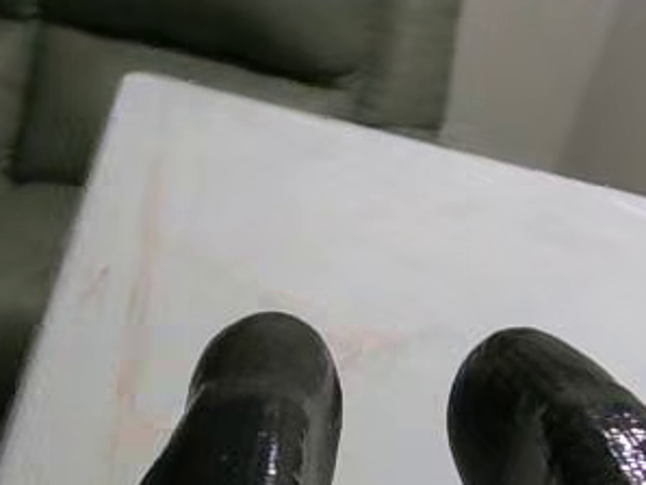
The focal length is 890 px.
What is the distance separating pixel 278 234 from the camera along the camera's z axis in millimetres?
467

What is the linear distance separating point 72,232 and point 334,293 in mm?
124

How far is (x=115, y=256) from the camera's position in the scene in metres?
0.39

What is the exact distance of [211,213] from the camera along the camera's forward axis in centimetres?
46.7

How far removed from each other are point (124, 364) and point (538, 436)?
0.25 meters

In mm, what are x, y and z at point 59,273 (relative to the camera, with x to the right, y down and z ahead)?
(-108, 13, 365)

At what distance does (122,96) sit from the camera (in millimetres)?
619

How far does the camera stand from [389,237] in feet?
1.67

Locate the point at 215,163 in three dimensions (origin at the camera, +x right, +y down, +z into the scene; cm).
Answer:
(-6.5, -4.9, 54.5)

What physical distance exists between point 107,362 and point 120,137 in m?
0.26

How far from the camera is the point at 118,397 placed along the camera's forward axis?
0.968 ft

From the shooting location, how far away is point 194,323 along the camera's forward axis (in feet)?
1.16

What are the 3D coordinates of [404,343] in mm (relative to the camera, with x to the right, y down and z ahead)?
(36, 44, 389)

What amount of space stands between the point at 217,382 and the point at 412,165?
23.32 inches

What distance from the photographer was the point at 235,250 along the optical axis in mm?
434

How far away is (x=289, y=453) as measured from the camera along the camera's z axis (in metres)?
0.07
